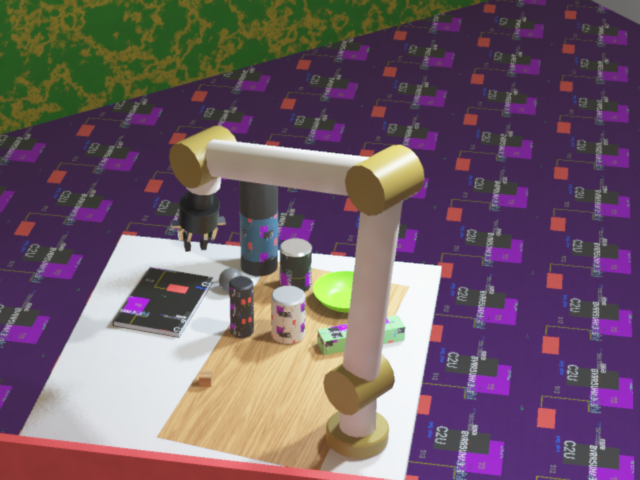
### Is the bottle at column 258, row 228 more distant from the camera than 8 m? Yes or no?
No.

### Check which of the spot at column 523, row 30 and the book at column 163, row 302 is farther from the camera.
That's the spot at column 523, row 30.

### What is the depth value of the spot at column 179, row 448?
3.06 m.

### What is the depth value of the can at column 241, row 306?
It's about 3.32 m away.

